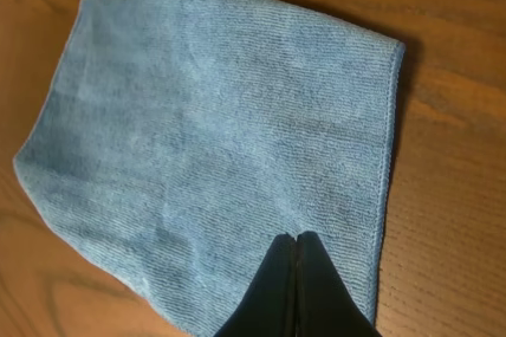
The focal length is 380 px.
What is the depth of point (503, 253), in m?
0.175
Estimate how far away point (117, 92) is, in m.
0.301
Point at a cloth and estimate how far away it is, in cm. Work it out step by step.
Position in the image: (206, 148)
Opposite edges: (148, 299), (310, 10)
Size in the image = √((310 − 148)² + (299 − 10)²) = 331 px
Actual size ≈ 21.5 cm
Distance = focal length × actual size / size in the image = 380 × 21.5 / 331 = 24.7 cm
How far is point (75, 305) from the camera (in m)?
0.297
